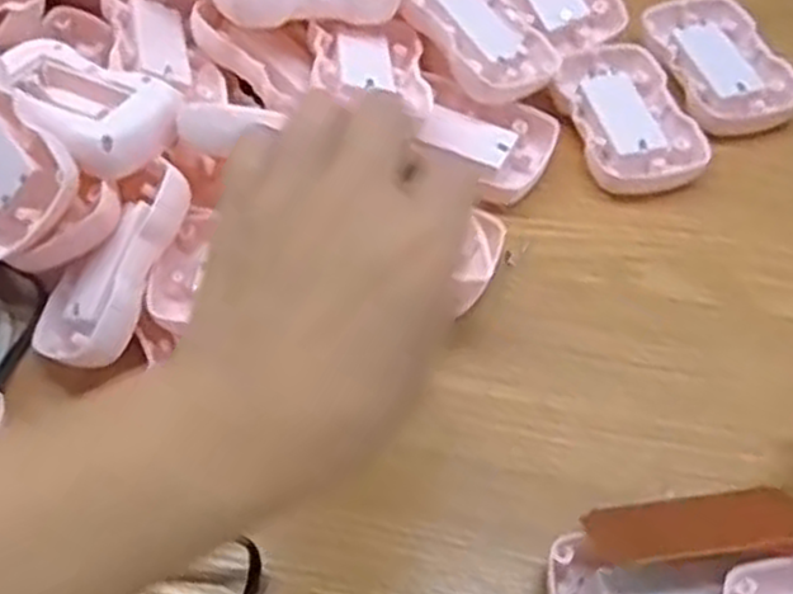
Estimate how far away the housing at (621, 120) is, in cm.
46.6
